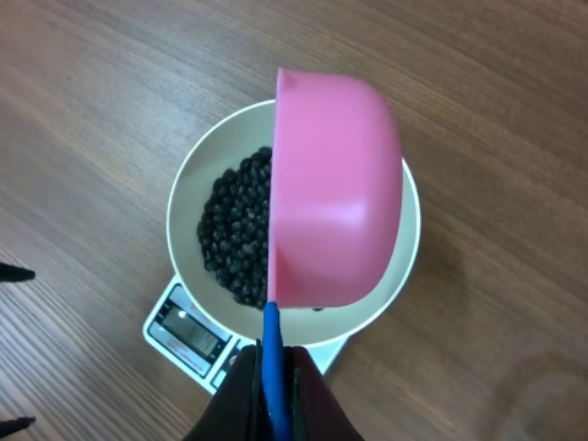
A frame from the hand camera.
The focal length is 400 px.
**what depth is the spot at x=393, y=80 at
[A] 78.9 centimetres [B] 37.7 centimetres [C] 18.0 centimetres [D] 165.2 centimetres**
[B] 37.7 centimetres

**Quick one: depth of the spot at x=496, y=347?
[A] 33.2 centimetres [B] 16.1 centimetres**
[A] 33.2 centimetres

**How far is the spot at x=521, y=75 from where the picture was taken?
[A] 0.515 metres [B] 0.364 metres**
[B] 0.364 metres

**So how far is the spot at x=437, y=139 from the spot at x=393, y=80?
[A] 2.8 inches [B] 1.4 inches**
[A] 2.8 inches

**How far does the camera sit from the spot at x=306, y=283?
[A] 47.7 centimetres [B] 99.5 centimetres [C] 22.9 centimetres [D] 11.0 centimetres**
[D] 11.0 centimetres

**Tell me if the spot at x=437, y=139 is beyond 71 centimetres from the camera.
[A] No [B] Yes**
[A] No

